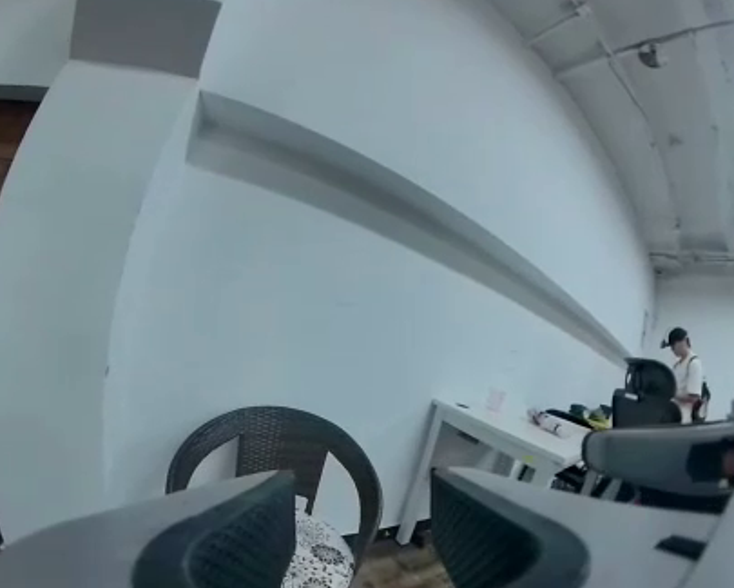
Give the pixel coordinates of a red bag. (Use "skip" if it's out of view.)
skip
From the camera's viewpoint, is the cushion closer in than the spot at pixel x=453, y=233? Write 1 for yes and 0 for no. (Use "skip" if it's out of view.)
1
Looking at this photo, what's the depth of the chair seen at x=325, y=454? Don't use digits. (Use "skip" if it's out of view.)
seventy-five centimetres
